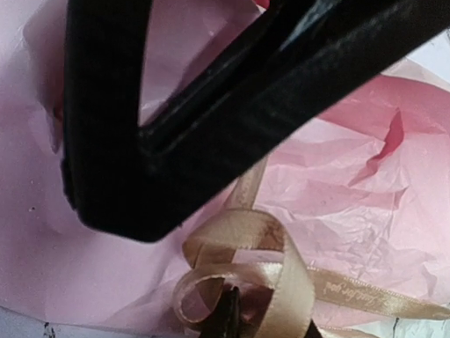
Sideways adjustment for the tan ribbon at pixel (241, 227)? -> Left 0.5 cm
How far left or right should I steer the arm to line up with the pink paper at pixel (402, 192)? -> Right 5.1 cm
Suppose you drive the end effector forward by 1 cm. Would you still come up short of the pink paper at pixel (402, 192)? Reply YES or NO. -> YES
